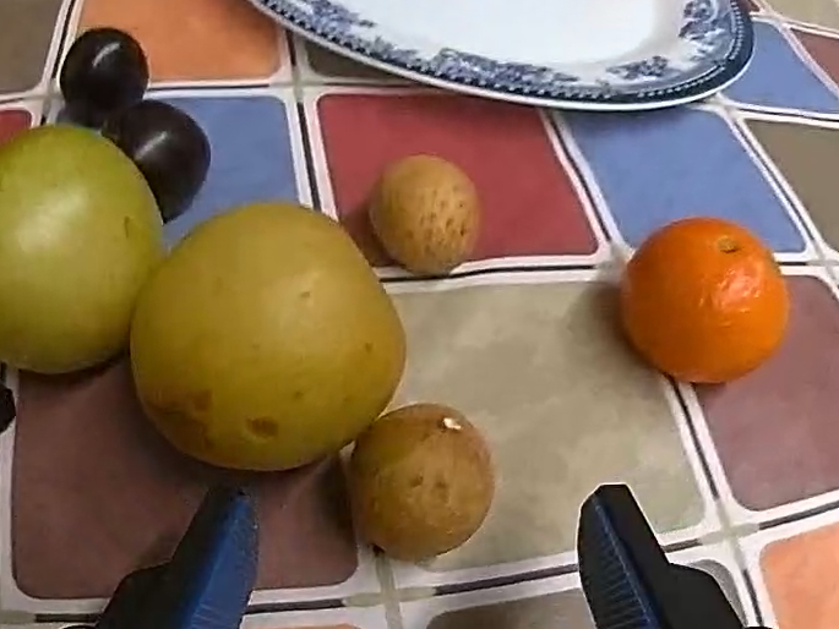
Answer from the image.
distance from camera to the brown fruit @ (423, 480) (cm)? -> 12.4 cm or so.
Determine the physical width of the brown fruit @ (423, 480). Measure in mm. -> It measures about 26 mm.
